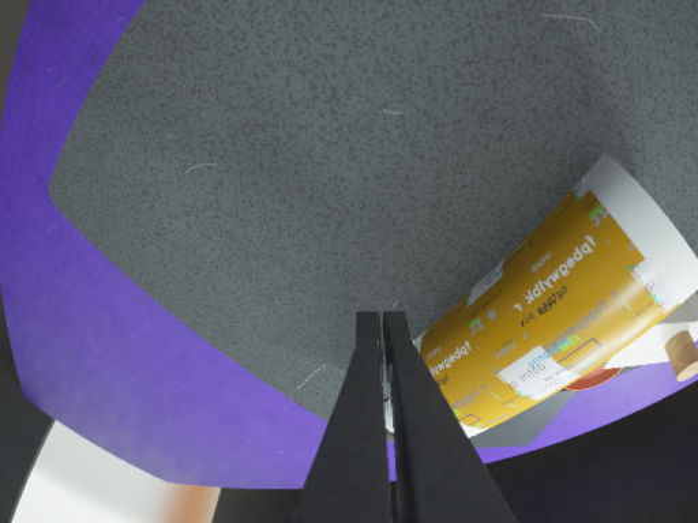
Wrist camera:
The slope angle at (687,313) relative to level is 90 deg.
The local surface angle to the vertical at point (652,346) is 90 deg.
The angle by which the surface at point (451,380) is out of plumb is 39 deg.
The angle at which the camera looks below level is 49 deg.
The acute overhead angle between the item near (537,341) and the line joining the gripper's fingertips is 62 deg.
